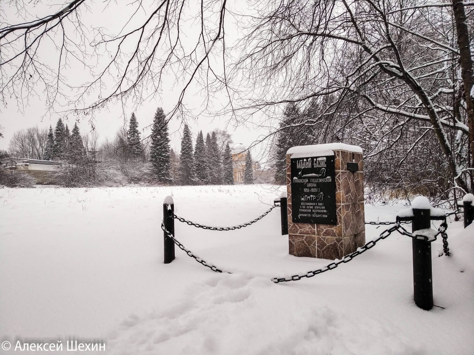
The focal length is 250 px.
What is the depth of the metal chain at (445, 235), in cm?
261.7
